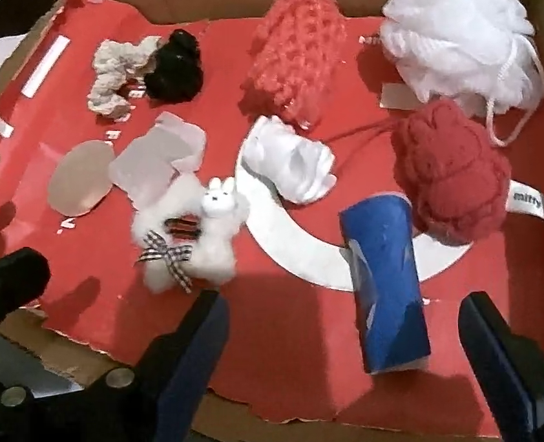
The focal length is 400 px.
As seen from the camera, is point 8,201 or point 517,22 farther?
point 8,201

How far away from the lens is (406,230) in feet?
0.52

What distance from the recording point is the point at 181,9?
288 mm

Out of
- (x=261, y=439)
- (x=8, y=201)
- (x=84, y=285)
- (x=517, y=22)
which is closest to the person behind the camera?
(x=261, y=439)

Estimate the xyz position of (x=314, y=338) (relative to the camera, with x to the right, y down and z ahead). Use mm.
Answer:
(17, 50, 164)

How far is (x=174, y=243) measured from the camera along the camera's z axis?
0.607 feet

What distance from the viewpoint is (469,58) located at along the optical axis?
0.16 meters

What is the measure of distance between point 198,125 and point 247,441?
17.9 centimetres

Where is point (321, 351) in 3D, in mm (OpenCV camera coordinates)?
(19, 55, 160)

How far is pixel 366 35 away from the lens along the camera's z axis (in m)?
0.24

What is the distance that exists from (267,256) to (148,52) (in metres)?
0.17

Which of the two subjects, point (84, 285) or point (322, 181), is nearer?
point (322, 181)

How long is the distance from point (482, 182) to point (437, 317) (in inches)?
2.36

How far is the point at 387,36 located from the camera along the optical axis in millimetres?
187

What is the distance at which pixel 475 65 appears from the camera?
159 mm

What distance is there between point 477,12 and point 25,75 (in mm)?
302

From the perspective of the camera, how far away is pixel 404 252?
0.509 ft

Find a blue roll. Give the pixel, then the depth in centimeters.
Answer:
[390, 286], 15.0 centimeters
